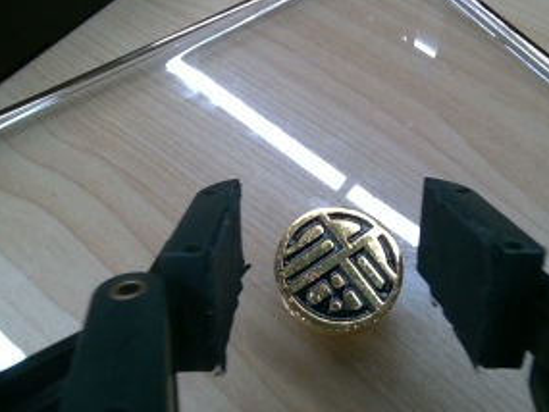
Determine whether the round gold knob located at (338, 262) is wider than 0.01 m.
Answer:
yes
